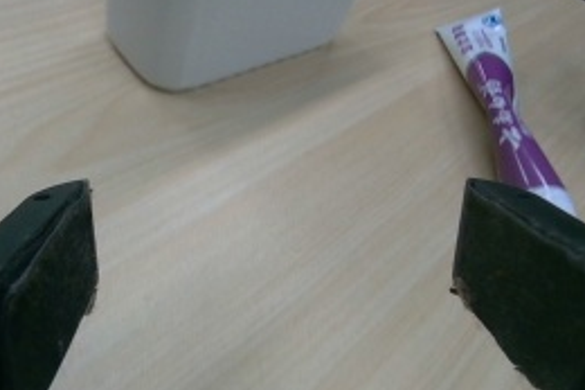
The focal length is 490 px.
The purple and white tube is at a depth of 0.316 m.
